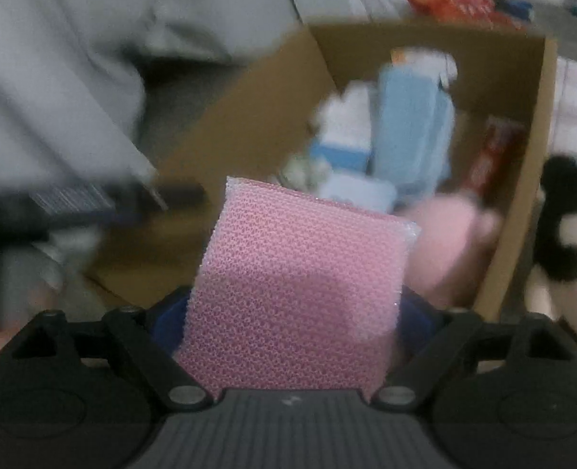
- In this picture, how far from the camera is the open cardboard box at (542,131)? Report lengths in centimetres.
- 20.9 centimetres
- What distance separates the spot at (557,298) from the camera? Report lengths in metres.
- 0.175 metres
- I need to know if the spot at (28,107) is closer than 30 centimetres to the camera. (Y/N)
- N
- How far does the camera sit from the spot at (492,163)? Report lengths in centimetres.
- 32.3 centimetres
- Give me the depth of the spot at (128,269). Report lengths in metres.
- 0.312 metres
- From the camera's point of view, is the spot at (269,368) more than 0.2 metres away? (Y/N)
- N
